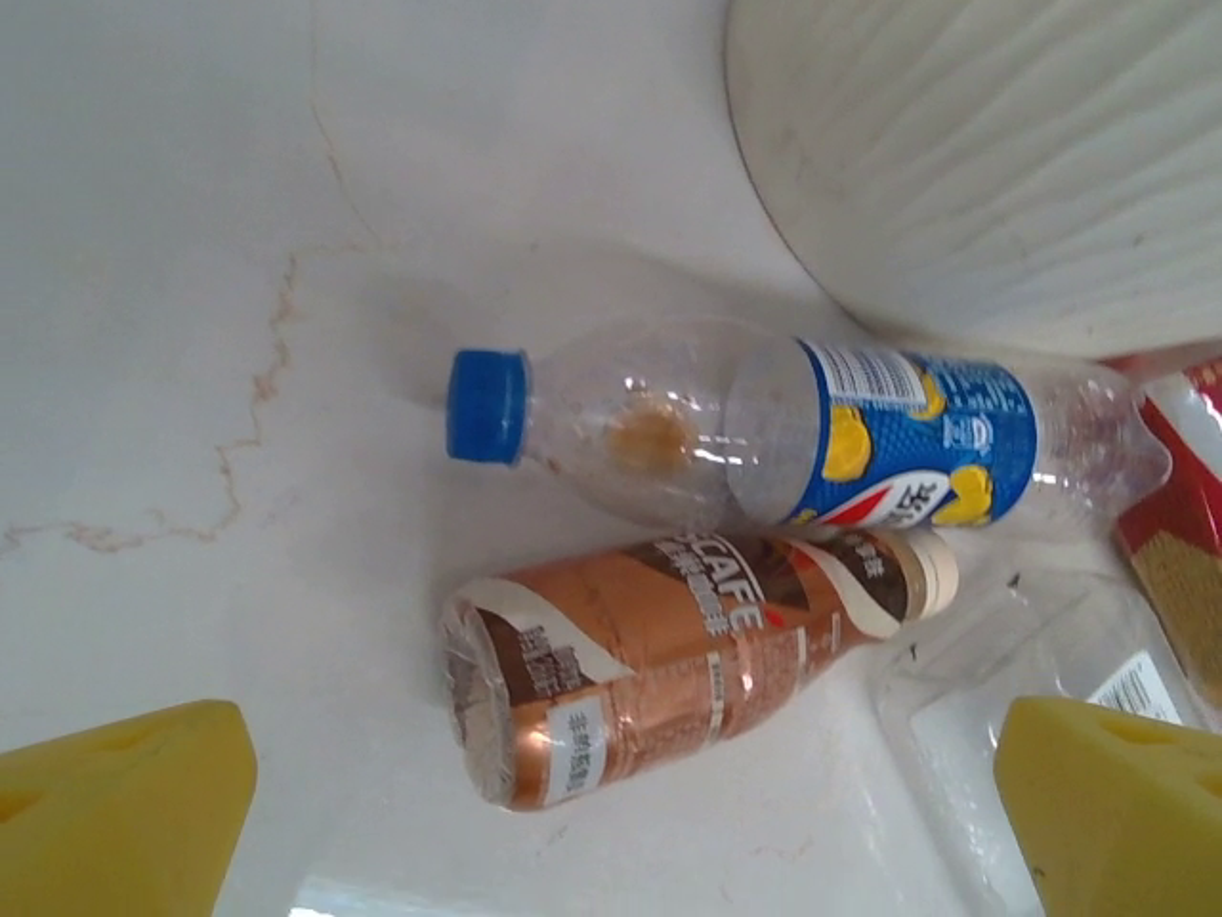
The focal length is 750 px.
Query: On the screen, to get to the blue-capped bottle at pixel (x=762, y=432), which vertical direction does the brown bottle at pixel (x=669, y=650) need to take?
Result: up
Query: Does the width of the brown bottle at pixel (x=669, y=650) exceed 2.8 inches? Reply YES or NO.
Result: NO
